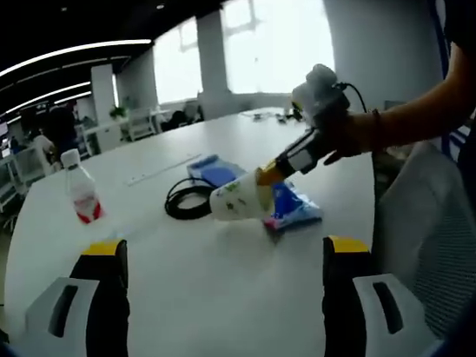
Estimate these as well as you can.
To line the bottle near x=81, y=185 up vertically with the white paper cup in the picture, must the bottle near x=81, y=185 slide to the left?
no
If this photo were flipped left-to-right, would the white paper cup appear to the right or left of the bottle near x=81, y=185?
left
